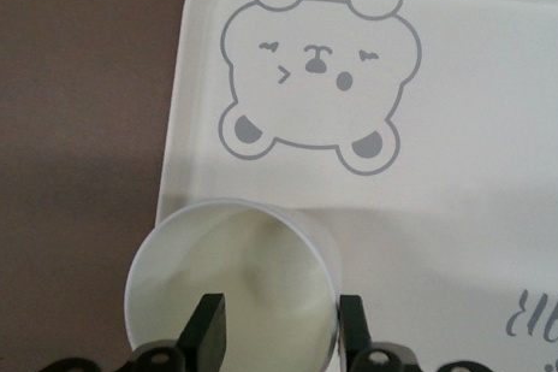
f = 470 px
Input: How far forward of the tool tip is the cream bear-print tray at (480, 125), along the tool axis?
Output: 7.1 cm
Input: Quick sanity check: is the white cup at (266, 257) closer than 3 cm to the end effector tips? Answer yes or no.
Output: no
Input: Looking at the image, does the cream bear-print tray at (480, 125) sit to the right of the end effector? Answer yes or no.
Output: yes
